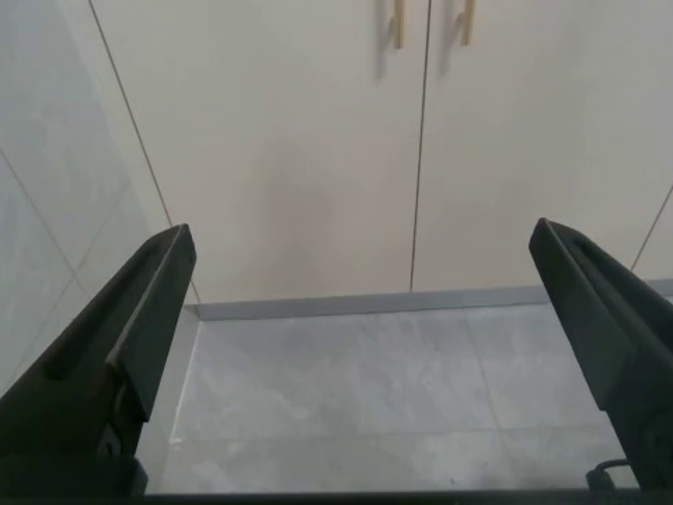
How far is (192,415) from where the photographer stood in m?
0.82

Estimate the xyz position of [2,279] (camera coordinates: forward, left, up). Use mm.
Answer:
(423, 322, -26)

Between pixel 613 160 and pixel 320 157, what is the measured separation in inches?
18.03

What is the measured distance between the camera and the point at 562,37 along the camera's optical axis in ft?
1.92

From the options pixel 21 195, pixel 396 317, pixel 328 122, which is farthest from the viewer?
pixel 396 317

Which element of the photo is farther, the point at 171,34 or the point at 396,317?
the point at 396,317

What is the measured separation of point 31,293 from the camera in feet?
1.51

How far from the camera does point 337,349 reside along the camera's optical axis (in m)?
0.92

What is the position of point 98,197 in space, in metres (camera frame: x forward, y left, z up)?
(0.595, 0.317, 0.073)

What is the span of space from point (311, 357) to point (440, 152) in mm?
477

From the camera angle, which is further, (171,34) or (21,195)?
(171,34)

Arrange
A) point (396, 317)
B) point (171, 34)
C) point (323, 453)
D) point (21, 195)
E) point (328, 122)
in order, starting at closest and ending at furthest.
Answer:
point (21, 195)
point (171, 34)
point (328, 122)
point (323, 453)
point (396, 317)

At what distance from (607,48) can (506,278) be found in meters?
0.42

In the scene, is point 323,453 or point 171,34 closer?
point 171,34

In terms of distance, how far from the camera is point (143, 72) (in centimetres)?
59.1

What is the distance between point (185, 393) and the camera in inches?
33.62

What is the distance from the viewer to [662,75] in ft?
2.04

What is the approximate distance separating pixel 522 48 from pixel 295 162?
346mm

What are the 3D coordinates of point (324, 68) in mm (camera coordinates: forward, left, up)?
(600, 16, 243)

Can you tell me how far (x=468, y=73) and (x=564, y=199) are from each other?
289mm

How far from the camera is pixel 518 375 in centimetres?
85.5

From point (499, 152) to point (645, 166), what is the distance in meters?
0.24

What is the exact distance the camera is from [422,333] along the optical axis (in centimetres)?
94.5
